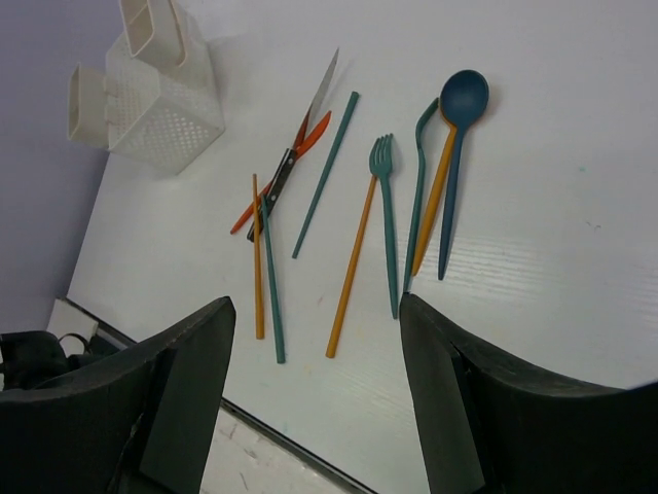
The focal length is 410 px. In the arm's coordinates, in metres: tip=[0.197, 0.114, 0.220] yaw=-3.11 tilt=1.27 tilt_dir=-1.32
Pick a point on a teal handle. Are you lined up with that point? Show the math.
Teal handle: pixel (389, 228)
Where the gripper would land if lowered straight down: (485, 344)
Error right in the image ≈ -0.070 m
Error up in the image ≈ 0.106 m
Image right, in the arm's axes = (cos(yaw), sin(yaw)) = (cos(-3.11), sin(-3.11)) = (-1.000, -0.032)
Image up, in the arm's axes = (-sin(yaw), cos(yaw)) = (0.032, -1.000)
Move = error right × image right + error up × image up = -0.070 × (-1.000, -0.032) + 0.106 × (0.032, -1.000) = (0.073, -0.104) m
Target = tip + move = (0.197, 0.114) + (0.073, -0.104) = (0.270, 0.010) m
Distance to move = √(0.073² + (-0.104)²) = 0.127 m
Lined up (within 0.02 m)? 0.127 ≥ 0.02, so no
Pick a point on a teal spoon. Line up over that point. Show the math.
Teal spoon: pixel (433, 108)
Where the gripper would land if lowered straight down: (485, 344)
Error right in the image ≈ -0.014 m
Error up in the image ≈ 0.206 m
Image right, in the arm's axes = (cos(yaw), sin(yaw)) = (cos(-3.11), sin(-3.11)) = (-1.000, -0.032)
Image up, in the arm's axes = (-sin(yaw), cos(yaw)) = (0.032, -1.000)
Move = error right × image right + error up × image up = -0.014 × (-1.000, -0.032) + 0.206 × (0.032, -1.000) = (0.021, -0.206) m
Target = tip + move = (0.197, 0.114) + (0.021, -0.206) = (0.218, -0.092) m
Distance to move = √(0.021² + (-0.206)²) = 0.207 m
Lined up before the move (within 0.02 m)? 0.207 ≥ 0.02, so no
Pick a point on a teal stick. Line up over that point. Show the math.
Teal stick: pixel (355, 95)
Where the gripper would land if lowered straight down: (485, 344)
Error right in the image ≈ -0.094 m
Error up in the image ≈ 0.259 m
Image right, in the arm's axes = (cos(yaw), sin(yaw)) = (cos(-3.11), sin(-3.11)) = (-1.000, -0.032)
Image up, in the arm's axes = (-sin(yaw), cos(yaw)) = (0.032, -1.000)
Move = error right × image right + error up × image up = -0.094 × (-1.000, -0.032) + 0.259 × (0.032, -1.000) = (0.102, -0.256) m
Target = tip + move = (0.197, 0.114) + (0.102, -0.256) = (0.299, -0.142) m
Distance to move = √(0.102² + (-0.256)²) = 0.276 m
Lined up before the move (within 0.02 m)? 0.276 ≥ 0.02, so no
